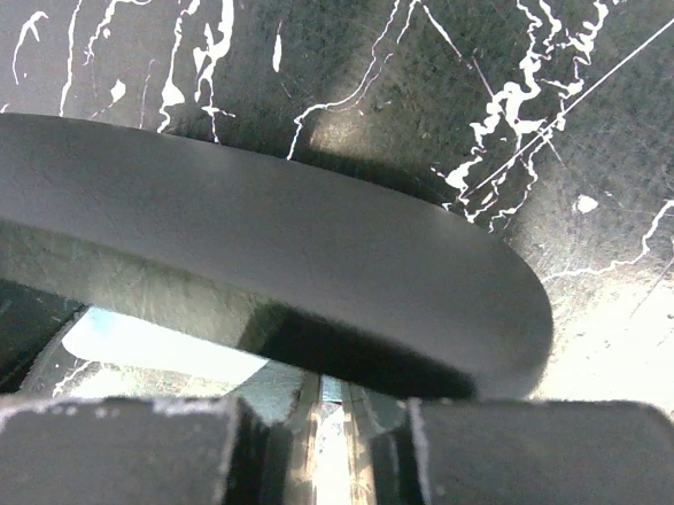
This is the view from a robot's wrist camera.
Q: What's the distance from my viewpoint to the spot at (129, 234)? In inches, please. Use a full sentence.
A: The z-distance from the camera to the spot at (129, 234) is 2.9 inches.
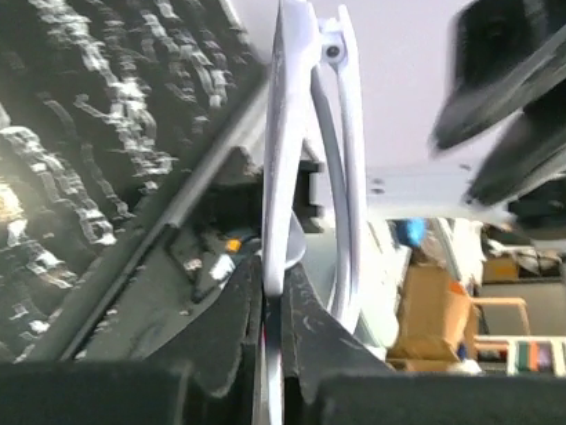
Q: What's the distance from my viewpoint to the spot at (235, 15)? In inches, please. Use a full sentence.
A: The z-distance from the camera to the spot at (235, 15) is 29.7 inches.
